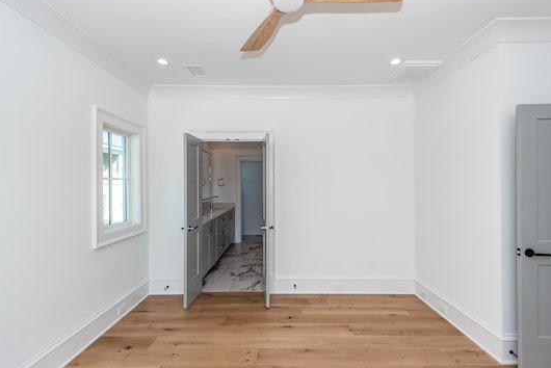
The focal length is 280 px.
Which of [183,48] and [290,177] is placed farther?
[290,177]

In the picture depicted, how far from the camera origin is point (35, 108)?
6.63 feet

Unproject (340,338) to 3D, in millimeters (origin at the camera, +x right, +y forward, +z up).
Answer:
(612, 2553, -1448)

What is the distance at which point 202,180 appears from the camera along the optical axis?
4320 mm

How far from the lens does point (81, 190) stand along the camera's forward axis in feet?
8.05

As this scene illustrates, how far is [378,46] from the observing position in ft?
8.55

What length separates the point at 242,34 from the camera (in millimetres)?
2447

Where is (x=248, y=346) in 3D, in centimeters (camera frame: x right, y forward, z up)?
(-23, 244, -145)

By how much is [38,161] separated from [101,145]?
692 mm

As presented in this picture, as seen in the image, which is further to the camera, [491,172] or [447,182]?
[447,182]

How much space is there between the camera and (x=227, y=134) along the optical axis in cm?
371

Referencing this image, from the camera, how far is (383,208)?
3638 mm

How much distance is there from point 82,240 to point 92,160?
718mm

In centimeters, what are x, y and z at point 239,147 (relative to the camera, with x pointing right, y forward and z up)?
(-87, 688, 90)

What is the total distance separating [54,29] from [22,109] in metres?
0.72

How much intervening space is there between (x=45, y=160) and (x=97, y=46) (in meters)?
1.20

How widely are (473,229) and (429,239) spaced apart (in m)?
0.77

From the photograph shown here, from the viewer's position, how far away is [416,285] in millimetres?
3527

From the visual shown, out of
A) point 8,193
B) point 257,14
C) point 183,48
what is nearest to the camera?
point 8,193

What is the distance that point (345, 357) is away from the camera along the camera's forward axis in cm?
227

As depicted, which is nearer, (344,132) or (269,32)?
(269,32)

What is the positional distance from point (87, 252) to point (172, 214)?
125 cm

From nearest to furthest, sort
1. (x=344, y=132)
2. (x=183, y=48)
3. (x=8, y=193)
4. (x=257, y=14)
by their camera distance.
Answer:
(x=8, y=193) < (x=257, y=14) < (x=183, y=48) < (x=344, y=132)
